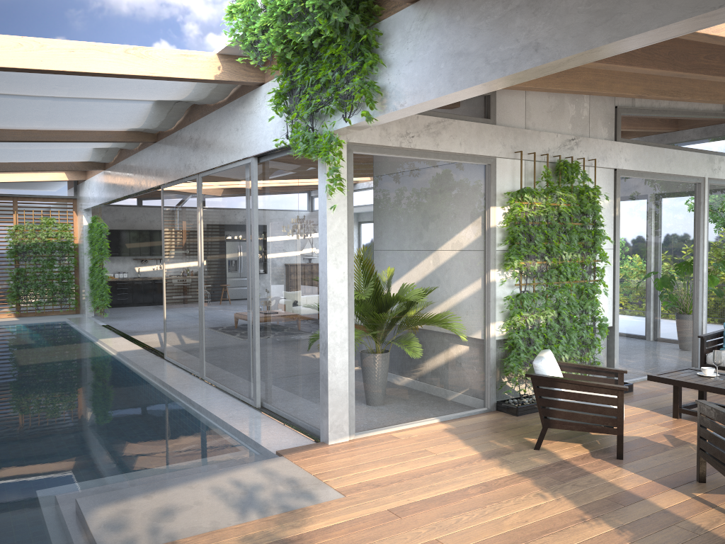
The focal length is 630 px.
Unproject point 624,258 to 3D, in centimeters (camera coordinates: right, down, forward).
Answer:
(324, -16, 777)

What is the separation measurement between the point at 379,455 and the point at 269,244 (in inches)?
101

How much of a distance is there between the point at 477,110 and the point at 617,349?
3488 millimetres

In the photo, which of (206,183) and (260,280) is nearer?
(260,280)

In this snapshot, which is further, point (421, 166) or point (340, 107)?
point (421, 166)

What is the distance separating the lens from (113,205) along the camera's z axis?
18.9 metres

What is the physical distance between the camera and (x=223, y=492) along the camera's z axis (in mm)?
4459

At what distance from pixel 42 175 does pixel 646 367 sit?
1376 cm

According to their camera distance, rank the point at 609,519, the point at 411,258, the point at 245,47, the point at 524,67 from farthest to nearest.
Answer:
the point at 411,258
the point at 245,47
the point at 609,519
the point at 524,67

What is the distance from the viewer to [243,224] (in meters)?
7.05

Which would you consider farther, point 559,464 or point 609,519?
point 559,464

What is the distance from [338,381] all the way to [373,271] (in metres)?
1.04

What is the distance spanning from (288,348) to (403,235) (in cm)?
164

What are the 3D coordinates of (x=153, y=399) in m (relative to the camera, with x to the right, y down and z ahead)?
(-2.51, 1.53, 7.57)

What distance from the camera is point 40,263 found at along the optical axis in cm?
1611

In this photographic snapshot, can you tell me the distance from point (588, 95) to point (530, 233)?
1959 mm

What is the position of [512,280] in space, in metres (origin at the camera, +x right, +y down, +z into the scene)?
(1.60, 0.09, 6.71)

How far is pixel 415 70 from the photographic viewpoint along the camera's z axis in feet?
14.2

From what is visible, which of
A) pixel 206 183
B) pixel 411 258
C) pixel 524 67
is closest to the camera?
pixel 524 67

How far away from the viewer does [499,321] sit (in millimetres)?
6625

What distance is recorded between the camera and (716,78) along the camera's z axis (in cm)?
629

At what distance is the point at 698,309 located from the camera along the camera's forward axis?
8.65m

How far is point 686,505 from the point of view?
13.7 feet
